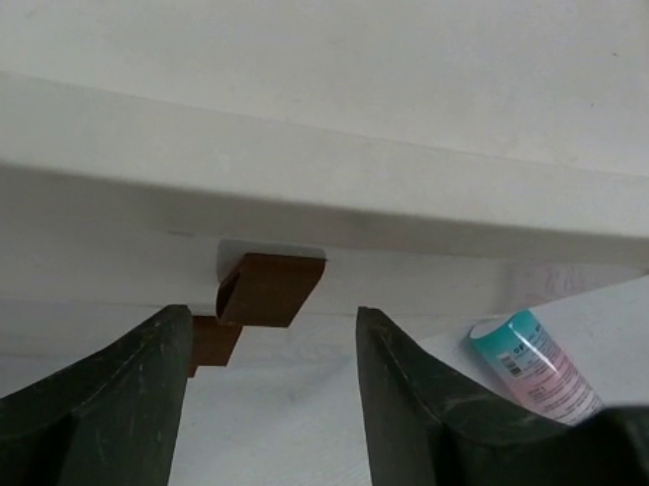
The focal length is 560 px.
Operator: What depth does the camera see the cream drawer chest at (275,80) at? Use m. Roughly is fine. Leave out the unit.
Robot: 0.12
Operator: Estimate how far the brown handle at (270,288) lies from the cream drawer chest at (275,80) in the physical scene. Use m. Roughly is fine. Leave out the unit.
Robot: 0.05
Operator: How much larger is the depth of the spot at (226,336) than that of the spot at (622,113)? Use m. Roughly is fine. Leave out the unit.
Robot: 0.05
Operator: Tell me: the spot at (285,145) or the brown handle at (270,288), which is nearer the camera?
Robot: spot at (285,145)
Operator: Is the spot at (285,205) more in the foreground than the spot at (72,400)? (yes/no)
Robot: No.
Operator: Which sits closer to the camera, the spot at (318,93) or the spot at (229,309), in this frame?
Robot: spot at (318,93)
